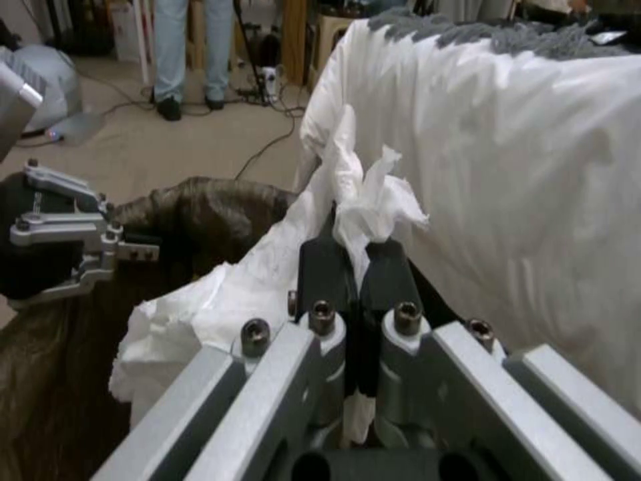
(1) Is the spot at pixel column 624, row 305 less than 10 cm away from where the picture was taken? Return a boolean.
Solution: False
(2) What's the depth to the spot at pixel column 607, row 94?
Solution: ~25 cm
(3) Looking at this photo, what's the depth of the spot at pixel column 214, row 117?
Solution: ~176 cm
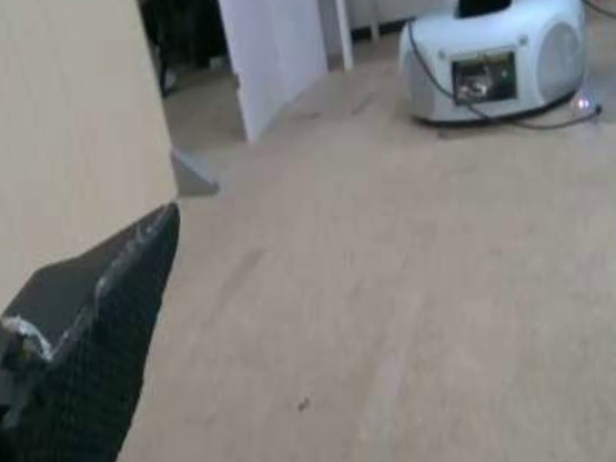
(4) Is the spot at pixel column 87, row 27 less than 290 cm away from where the picture was taken? Return a boolean.
Solution: True
(5) What's the depth to the spot at pixel column 270, row 30?
Solution: ~193 cm
(6) Looking at this photo, what's the depth of the spot at pixel column 293, row 110?
Solution: ~196 cm
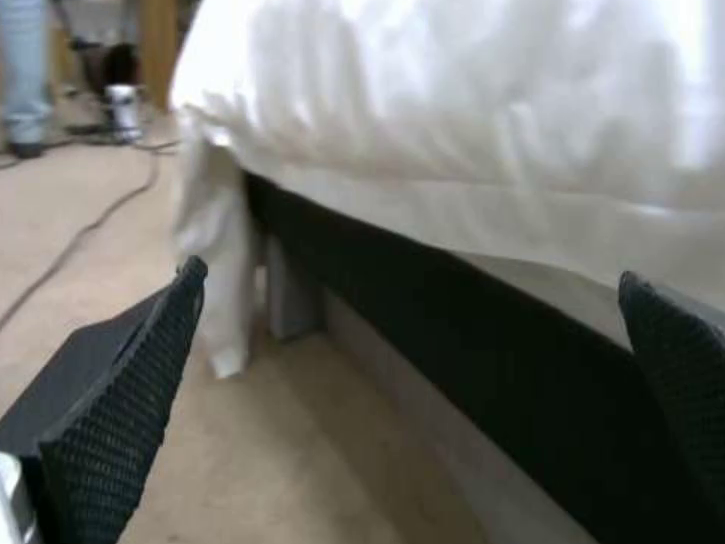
(7) Is the spot at pixel column 476, row 405 less than 20 cm away from where the picture was taken? Return a boolean.
Solution: False
(8) What's the depth to the spot at pixel column 491, row 281?
Solution: ~44 cm
(9) Looking at this photo, what's the depth of the spot at pixel column 511, row 33?
Solution: ~31 cm
